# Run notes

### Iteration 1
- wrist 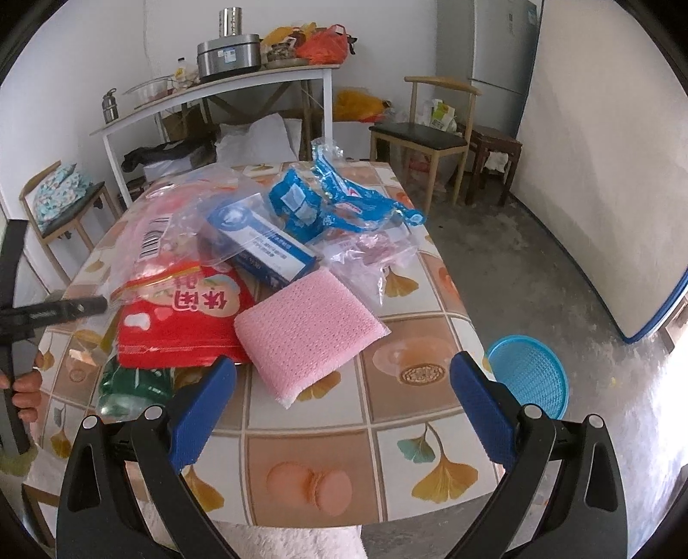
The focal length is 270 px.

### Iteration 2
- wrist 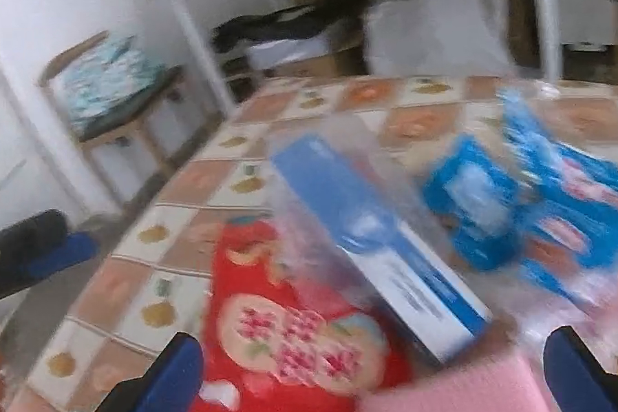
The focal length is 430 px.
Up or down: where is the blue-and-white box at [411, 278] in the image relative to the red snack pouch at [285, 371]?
up
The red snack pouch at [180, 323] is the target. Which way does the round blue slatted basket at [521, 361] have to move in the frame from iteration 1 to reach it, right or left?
left
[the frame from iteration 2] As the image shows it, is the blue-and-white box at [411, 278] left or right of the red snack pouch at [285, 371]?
right
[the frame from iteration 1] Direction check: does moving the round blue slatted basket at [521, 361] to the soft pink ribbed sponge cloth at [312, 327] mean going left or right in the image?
left
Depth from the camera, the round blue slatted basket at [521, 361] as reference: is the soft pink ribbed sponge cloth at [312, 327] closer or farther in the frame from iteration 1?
closer
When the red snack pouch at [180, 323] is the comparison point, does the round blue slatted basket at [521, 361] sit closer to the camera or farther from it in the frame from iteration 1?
farther
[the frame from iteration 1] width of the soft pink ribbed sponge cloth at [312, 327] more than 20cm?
no
